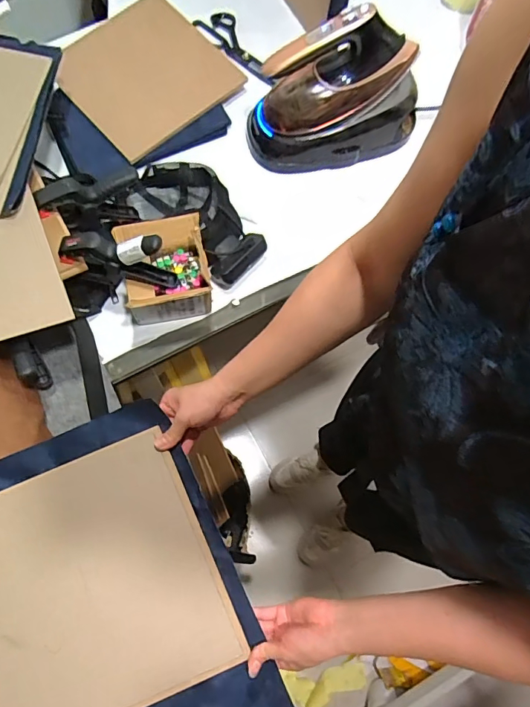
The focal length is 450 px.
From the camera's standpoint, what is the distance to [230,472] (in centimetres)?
109.1

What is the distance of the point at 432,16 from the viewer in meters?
1.281

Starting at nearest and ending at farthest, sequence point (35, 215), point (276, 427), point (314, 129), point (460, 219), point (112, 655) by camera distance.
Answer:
point (460, 219) → point (112, 655) → point (35, 215) → point (314, 129) → point (276, 427)

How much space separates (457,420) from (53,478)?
1.570 feet

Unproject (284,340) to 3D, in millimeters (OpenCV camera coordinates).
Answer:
(17, -3, 526)

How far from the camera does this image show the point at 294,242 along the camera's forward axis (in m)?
0.998

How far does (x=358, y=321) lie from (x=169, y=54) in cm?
74.1

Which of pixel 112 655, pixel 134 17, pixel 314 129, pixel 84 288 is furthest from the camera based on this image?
pixel 134 17

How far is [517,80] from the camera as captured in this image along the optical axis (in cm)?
25.4

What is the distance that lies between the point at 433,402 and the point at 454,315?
0.060 meters

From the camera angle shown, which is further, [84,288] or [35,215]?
[84,288]

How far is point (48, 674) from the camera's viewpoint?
1.465ft

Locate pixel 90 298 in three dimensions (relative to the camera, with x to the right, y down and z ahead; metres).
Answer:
(-0.302, -0.077, 0.758)

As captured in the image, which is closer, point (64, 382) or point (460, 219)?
point (460, 219)

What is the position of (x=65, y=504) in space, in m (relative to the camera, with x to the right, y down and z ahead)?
(-0.259, 0.200, 0.524)

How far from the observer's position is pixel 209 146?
3.000 feet

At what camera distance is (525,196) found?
0.250 m

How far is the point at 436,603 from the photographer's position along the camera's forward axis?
42.3 cm

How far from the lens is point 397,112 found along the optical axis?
886 millimetres

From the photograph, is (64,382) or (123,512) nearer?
(123,512)

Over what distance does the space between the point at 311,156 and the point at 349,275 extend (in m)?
0.475

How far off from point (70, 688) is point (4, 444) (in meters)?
0.323

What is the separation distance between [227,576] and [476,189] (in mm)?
476
